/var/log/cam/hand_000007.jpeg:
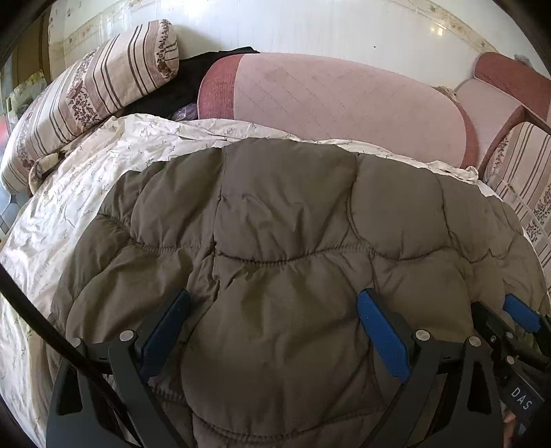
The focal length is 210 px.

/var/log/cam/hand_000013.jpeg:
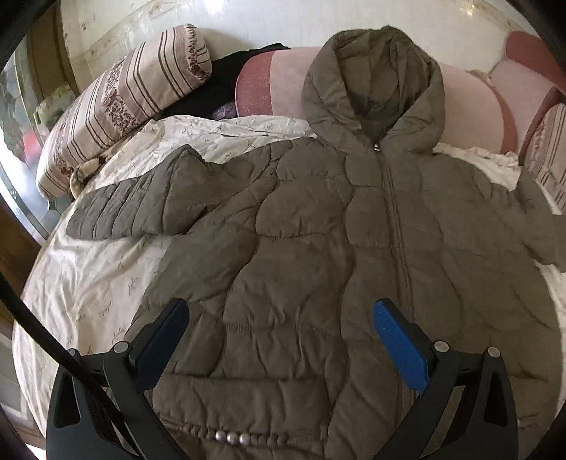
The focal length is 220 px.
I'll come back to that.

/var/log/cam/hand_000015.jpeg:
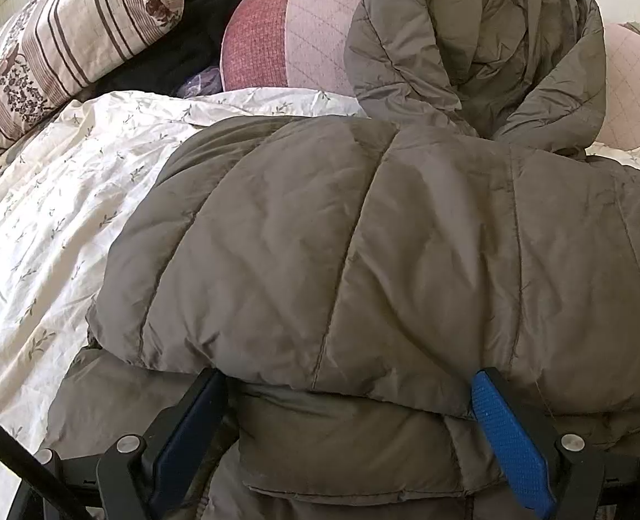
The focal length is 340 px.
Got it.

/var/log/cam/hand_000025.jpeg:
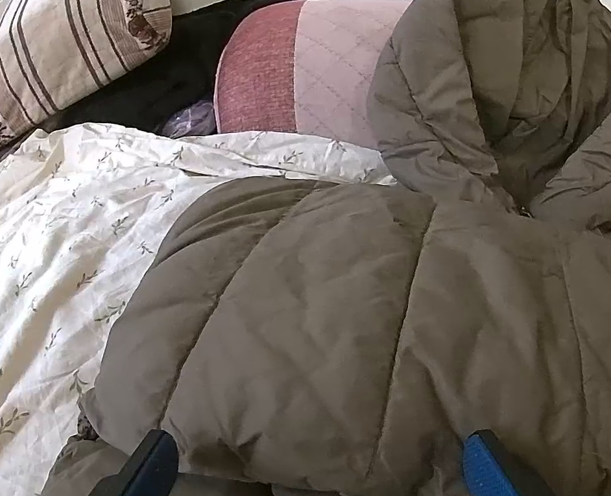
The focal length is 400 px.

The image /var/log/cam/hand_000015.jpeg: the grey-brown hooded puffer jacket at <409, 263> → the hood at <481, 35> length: 0.29 metres
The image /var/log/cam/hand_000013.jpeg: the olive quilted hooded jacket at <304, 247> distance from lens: 0.21 metres
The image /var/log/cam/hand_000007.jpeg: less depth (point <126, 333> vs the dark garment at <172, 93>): Point <126, 333>
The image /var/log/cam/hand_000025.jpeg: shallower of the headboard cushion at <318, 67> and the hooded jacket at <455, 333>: The hooded jacket
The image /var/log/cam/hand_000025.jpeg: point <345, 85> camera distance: 0.38 metres
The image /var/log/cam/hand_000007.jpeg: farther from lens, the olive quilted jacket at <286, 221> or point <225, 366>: The olive quilted jacket at <286, 221>
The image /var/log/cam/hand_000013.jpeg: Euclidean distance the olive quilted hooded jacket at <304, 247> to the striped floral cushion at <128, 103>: 0.57 metres
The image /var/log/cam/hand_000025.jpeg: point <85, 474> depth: 0.12 metres
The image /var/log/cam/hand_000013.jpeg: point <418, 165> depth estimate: 0.29 metres
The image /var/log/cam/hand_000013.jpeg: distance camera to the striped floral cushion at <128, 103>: 0.38 metres
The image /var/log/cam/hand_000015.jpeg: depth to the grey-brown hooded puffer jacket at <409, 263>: 0.12 metres
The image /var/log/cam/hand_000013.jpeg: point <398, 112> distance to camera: 0.34 metres
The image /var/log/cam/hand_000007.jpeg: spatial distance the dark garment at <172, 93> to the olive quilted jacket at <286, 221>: 0.54 metres
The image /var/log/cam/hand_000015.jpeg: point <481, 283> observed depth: 0.11 metres
